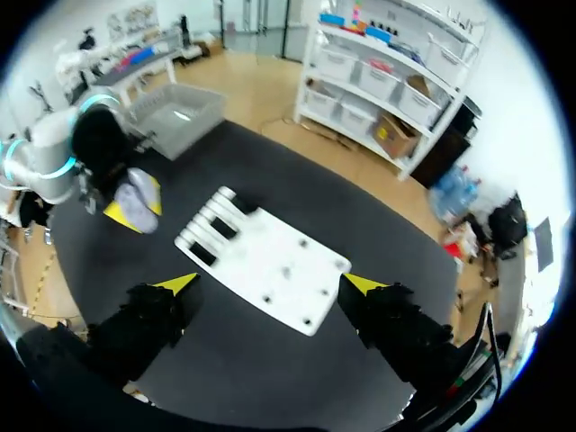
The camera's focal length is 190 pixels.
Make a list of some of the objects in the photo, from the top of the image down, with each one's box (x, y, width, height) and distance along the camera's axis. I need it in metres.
1. white storage bin: [317, 45, 41, 37], 0.998 m
2. white storage bin: [358, 62, 42, 39], 0.951 m
3. white storage bin: [399, 82, 41, 45], 0.884 m
4. gray plastic bin: [127, 84, 99, 76], 0.520 m
5. white storage bin: [306, 86, 37, 33], 1.381 m
6. white storage bin: [341, 94, 39, 43], 1.284 m
7. cardboard box: [374, 113, 46, 45], 1.198 m
8. white plastic board: [175, 186, 176, 150], 0.319 m

